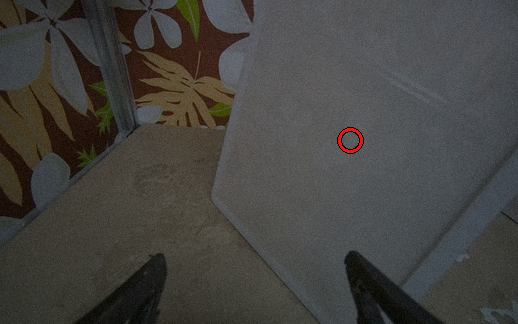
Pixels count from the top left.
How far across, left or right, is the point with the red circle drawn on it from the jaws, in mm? Right by 75 millimetres.
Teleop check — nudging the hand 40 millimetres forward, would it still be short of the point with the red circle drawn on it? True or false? True.
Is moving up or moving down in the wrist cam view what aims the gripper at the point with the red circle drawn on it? Up.
